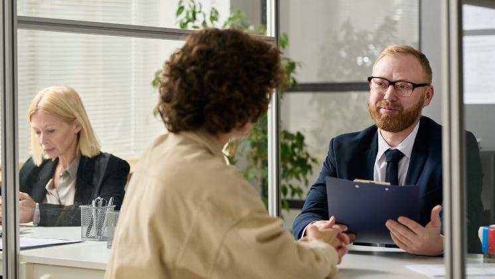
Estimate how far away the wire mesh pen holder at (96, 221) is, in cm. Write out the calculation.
Edges: (96, 206), (96, 241)
True span ≈ 13.4 cm
Span in the image = 241 − 206 = 35 px
Focal length ≈ 740 px
Distance = focal length × true span ÷ span in the image = 740 × 13.4 ÷ 35 = 283.3 cm
